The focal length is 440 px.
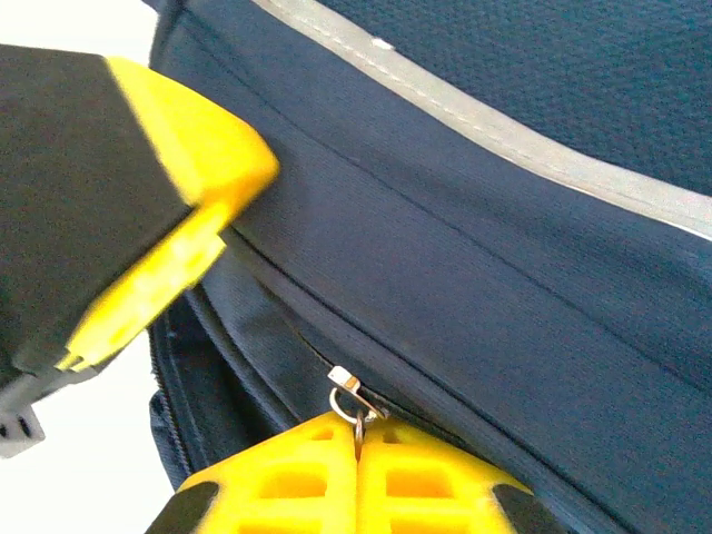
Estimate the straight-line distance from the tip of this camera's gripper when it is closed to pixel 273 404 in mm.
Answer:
25

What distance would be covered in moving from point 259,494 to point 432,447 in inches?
1.15

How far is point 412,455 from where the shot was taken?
0.073m

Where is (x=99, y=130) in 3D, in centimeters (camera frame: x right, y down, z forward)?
(-4.6, -2.5, 7.8)

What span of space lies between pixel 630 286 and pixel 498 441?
0.105 ft

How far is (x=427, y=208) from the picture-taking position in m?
0.083

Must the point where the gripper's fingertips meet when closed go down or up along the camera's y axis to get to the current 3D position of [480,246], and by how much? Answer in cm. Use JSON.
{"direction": "up", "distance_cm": 4.0}

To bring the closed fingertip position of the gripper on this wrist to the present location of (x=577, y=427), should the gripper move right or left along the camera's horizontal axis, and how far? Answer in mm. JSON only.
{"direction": "right", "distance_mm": 34}

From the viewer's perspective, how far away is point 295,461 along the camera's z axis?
2.80 inches

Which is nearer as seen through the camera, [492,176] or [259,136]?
[492,176]

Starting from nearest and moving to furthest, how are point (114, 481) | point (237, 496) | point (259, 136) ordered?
point (237, 496) → point (259, 136) → point (114, 481)

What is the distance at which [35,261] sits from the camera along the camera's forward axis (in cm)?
6.7

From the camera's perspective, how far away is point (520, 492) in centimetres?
6.2

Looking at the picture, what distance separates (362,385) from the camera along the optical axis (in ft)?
0.264

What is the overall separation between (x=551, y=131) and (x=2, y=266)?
0.091m

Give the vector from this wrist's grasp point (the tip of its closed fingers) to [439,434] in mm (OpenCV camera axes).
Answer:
(14, -8, -17)

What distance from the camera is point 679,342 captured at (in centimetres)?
6.5

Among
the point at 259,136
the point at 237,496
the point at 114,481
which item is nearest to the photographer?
the point at 237,496

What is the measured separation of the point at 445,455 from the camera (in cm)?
7.2

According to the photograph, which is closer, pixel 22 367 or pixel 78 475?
pixel 22 367

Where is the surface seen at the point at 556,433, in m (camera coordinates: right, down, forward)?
(0.032, 0.026, 0.069)

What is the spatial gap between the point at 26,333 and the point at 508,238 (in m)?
0.079

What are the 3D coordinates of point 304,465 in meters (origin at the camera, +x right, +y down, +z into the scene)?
(-0.008, 0.032, 0.071)

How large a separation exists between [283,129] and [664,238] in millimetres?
76

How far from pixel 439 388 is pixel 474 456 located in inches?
0.47

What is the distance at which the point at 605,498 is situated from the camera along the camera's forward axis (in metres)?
0.065
